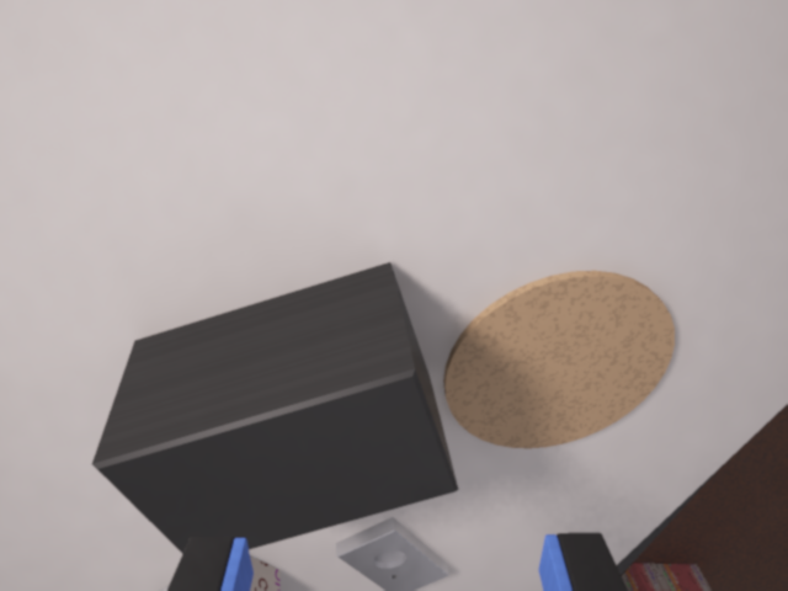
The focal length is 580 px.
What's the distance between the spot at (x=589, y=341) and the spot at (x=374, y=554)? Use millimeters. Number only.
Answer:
172
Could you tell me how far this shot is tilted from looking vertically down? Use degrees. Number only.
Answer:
37
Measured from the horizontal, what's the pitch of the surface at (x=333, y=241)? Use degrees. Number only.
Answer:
0
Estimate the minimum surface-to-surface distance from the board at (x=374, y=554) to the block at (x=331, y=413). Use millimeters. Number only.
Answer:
97
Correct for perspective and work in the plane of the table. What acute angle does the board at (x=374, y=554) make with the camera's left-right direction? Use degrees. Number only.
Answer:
59
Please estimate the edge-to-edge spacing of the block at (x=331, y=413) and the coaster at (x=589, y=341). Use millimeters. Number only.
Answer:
7
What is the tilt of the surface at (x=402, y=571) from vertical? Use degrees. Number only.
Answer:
88
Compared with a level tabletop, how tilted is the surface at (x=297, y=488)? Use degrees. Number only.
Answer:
0
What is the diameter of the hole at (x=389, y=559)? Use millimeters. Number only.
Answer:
19
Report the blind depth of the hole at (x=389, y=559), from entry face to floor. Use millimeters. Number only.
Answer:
3
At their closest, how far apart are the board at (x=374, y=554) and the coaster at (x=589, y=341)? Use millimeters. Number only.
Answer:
76
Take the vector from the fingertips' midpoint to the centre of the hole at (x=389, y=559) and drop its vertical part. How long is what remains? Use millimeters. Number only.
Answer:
199
